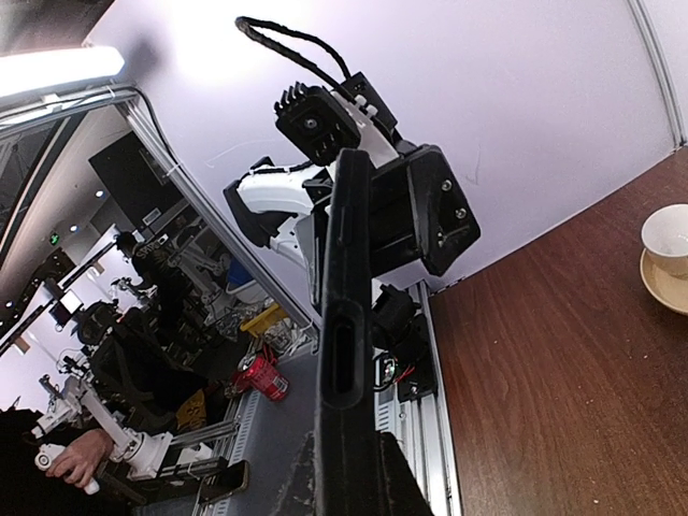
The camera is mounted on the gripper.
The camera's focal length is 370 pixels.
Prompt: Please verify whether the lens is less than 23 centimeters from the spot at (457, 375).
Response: No

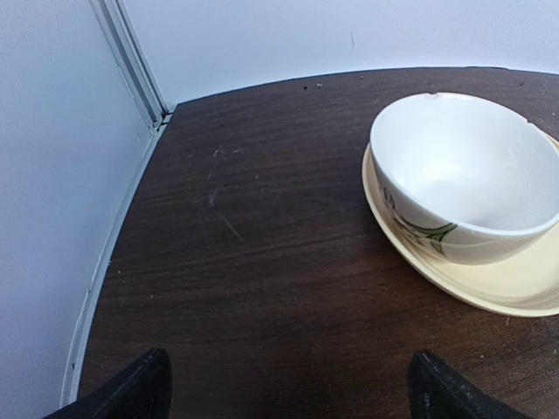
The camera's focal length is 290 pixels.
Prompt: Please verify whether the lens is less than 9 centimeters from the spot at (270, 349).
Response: No

